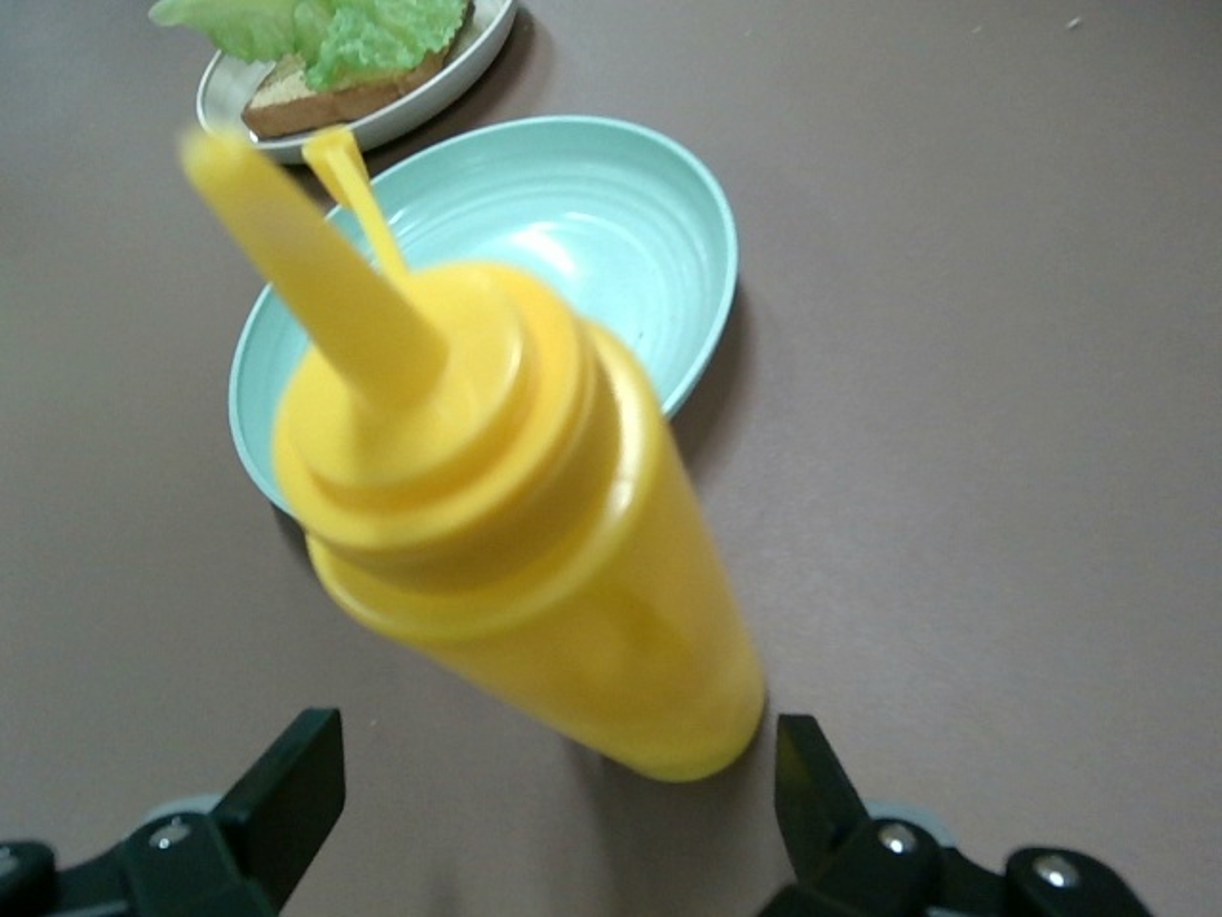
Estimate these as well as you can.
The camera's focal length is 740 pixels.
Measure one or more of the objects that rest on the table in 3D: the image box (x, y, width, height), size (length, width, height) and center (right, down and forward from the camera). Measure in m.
- yellow squeeze bottle: [183, 134, 583, 647], [0.042, 0.033, 0.179], [-0.001, 0.027, 0.127] m

